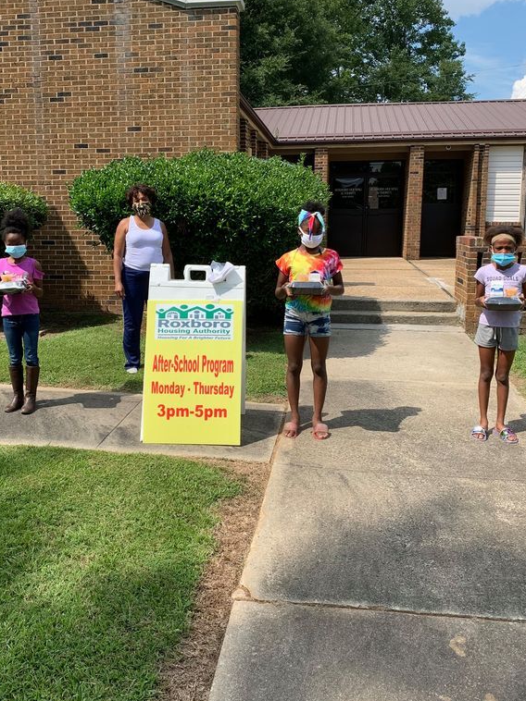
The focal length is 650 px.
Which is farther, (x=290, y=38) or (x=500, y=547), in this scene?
(x=290, y=38)

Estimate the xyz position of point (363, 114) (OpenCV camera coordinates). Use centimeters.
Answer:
(289, -682, 1870)

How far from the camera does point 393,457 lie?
4.37 meters

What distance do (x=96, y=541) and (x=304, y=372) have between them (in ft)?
12.3

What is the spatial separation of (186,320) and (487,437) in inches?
91.2

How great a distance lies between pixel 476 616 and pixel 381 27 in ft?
159

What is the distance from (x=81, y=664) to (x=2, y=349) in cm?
532

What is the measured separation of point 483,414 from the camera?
484 cm

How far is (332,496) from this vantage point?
3768 mm

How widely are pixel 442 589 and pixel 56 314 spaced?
7.77 metres

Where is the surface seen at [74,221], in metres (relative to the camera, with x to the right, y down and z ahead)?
(-2.75, -1.88, 9.34)

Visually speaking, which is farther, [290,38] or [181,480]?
[290,38]

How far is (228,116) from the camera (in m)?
8.69

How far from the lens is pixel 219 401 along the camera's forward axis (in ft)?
14.8

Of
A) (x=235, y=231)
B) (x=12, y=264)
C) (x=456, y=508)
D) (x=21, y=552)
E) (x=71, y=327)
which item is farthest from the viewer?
(x=71, y=327)

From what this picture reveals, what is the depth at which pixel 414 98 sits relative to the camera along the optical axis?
41.5m

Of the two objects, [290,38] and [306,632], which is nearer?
[306,632]

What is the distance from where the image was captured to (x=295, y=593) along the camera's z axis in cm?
285

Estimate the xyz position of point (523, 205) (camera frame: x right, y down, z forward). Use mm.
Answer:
(6655, -3712, 16834)

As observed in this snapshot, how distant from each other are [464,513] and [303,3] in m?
32.2

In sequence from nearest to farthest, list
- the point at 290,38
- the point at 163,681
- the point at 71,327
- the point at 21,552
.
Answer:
the point at 163,681
the point at 21,552
the point at 71,327
the point at 290,38

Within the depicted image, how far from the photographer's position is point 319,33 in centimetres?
3180

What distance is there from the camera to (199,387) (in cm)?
453
